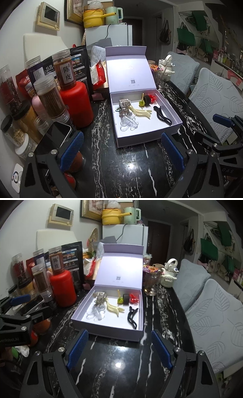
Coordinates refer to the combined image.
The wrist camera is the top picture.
Tell me the distance from the viewpoint to the phone @ (55, 138). (in cm) Digits only. -> 16.1
What's the distance from my viewpoint to the cream clip @ (139, 112), in cm? Digits only. -> 36.4
how far away is the red canister @ (75, 104) from the camera in this shot
(in cm) Digits only. -> 26.7
How far is the lilac box @ (146, 138) from where the picture was taken, in cm? Digits only. -> 26.1
I'm trying to tell which is farther from the camera, point (121, 140) or the black hair clip @ (161, 115). -> black hair clip @ (161, 115)
Work out how far point (115, 65) is from the camera's viewpoint. (in cm) Digits only. -> 45.5
If you measured from the camera, would point (158, 52) or point (152, 122) be closer? -> point (152, 122)
